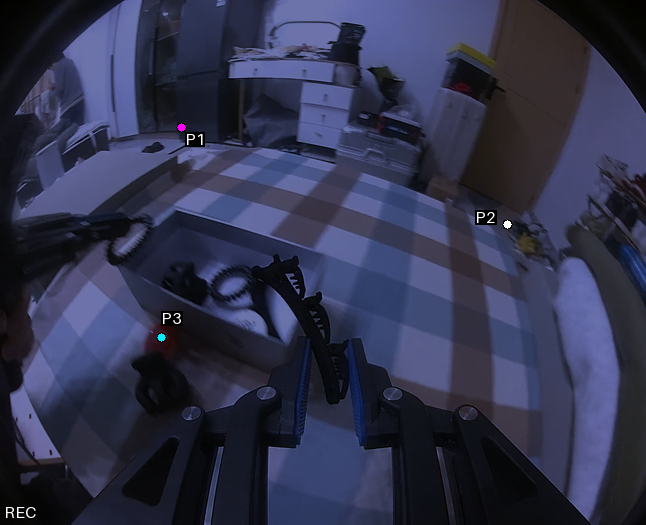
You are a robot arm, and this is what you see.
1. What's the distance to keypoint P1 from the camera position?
5.3 feet
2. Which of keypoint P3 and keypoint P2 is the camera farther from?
keypoint P2
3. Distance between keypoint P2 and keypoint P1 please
9.4 feet
